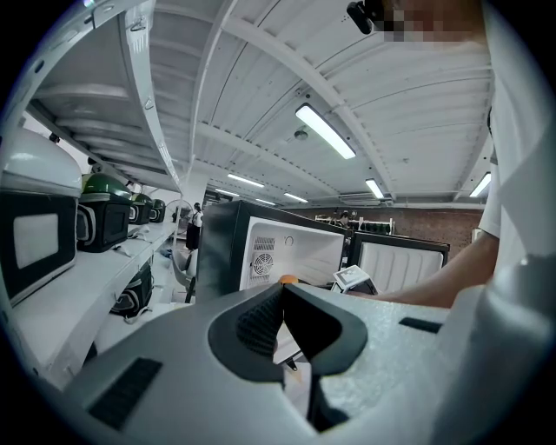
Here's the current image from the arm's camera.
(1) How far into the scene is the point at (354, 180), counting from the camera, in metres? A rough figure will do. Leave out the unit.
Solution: 3.31
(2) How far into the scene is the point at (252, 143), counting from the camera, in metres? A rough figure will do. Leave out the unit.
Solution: 2.59
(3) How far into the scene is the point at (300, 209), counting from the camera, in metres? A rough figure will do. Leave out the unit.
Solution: 5.11
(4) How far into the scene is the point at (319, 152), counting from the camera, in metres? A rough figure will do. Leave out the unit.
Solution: 2.50
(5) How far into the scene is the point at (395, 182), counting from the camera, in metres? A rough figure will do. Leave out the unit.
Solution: 2.71
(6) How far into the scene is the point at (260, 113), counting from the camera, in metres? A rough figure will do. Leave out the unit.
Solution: 1.71
